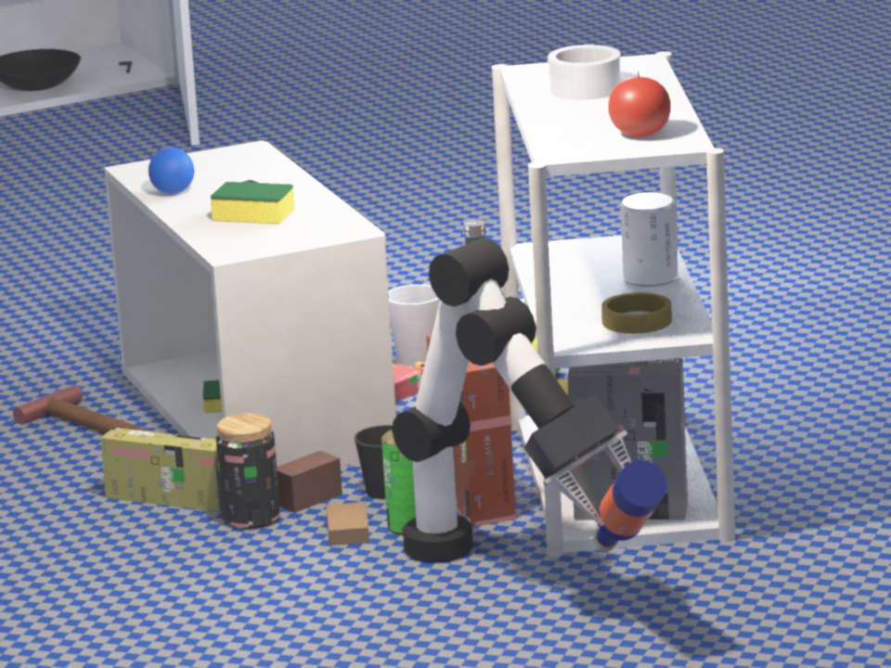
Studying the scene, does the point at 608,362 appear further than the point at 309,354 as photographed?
No

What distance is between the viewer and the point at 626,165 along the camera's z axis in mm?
4668

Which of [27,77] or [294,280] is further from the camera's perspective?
[27,77]

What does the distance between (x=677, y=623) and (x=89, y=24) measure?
2900 mm

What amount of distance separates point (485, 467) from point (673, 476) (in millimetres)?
251

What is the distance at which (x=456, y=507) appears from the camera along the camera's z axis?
190.99 inches

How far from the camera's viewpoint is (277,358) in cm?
507.5

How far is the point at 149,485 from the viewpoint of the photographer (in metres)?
5.063

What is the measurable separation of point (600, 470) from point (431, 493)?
229 millimetres

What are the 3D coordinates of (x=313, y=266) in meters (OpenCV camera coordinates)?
(-0.180, -0.091, 5.053)

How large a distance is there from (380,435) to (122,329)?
0.603 meters

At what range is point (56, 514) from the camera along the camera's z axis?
16.587ft

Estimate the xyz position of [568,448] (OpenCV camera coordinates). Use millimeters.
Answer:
(152, 142, 4601)

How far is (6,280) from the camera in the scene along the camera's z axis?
5977 millimetres

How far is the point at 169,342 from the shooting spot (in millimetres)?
5547

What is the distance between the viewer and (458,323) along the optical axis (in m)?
4.658
